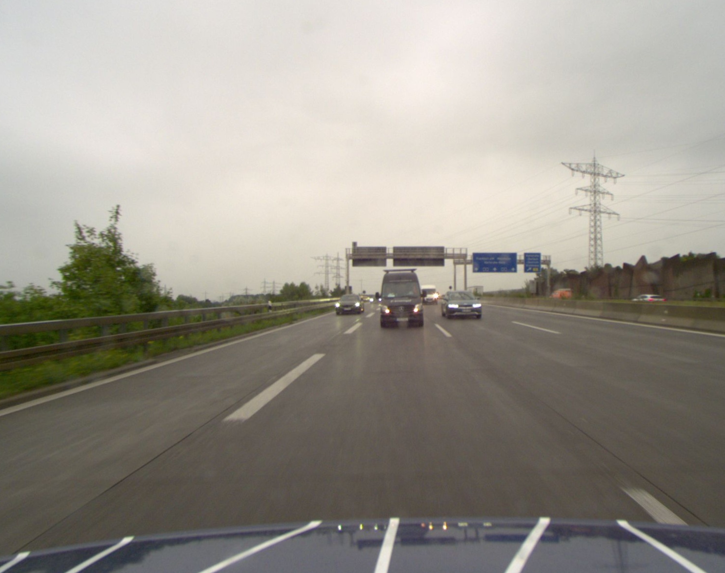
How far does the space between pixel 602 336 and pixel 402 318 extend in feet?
30.2

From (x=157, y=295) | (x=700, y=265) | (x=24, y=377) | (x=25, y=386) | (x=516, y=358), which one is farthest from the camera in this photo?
(x=700, y=265)

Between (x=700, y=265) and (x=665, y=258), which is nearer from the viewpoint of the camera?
(x=700, y=265)

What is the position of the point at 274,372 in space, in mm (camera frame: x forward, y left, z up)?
(9779, 1869, -1864)

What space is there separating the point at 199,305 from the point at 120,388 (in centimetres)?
3261

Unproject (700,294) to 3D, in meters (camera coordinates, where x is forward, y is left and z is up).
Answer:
(43.91, -35.45, -0.78)

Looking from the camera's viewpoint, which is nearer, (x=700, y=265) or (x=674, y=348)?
(x=674, y=348)

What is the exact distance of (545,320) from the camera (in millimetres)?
22040

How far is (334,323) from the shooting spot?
79.5ft

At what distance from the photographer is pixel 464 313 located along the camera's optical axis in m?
26.6

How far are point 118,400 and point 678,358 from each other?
1153 centimetres

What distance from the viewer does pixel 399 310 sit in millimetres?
21226

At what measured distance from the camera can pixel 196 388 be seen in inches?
337

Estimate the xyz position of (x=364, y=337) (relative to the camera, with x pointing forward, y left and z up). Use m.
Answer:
(16.72, -0.13, -1.91)

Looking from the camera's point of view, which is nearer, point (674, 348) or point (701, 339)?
point (674, 348)

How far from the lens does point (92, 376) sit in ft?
30.8

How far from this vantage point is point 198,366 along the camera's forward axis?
11.2 metres

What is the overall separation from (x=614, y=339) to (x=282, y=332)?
13.2 m

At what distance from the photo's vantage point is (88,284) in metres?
19.6

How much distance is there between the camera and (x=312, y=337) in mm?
17369

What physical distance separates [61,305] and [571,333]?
840 inches

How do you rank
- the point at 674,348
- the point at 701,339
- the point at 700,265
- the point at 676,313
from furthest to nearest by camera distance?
the point at 700,265
the point at 676,313
the point at 701,339
the point at 674,348

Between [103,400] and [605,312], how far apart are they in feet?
70.6
